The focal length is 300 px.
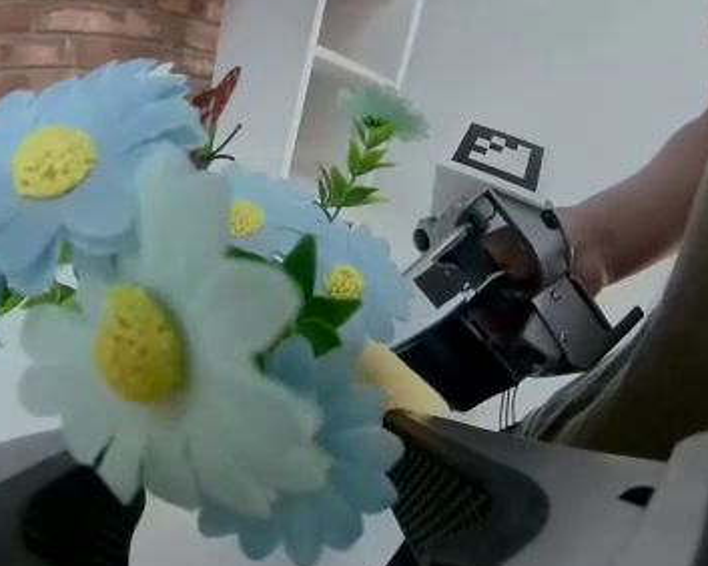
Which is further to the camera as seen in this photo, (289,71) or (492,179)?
(289,71)

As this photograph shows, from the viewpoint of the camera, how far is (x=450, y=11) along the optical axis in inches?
28.12

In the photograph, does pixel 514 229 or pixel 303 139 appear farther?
pixel 303 139

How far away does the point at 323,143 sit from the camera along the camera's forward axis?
69.6 centimetres

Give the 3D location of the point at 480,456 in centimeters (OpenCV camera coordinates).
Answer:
(3.6, 4.7, 7.8)

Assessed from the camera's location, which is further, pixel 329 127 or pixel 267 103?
pixel 329 127

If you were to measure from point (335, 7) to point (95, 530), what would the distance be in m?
0.87

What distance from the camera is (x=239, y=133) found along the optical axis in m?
0.47

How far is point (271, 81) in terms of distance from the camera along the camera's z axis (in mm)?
397

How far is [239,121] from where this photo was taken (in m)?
0.46

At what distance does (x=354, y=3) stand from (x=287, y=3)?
1.004 ft

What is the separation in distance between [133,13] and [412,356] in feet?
2.19

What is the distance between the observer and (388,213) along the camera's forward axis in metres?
0.66

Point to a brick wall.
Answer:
[7, 1]

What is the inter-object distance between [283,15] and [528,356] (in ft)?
1.66

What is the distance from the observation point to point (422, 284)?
0.16 metres

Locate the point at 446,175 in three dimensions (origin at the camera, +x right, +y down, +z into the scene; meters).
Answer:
(0.057, -0.063, 0.179)

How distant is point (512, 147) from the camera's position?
0.602ft
